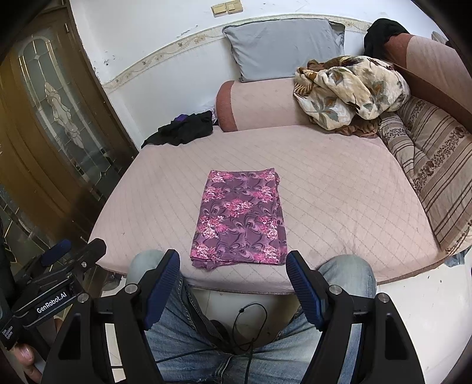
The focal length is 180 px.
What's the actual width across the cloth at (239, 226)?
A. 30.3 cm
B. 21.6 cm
B
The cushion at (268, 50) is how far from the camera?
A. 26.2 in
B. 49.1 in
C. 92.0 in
A
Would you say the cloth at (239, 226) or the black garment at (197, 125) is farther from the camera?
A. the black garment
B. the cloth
A
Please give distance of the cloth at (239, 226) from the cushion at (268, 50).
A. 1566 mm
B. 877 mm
B
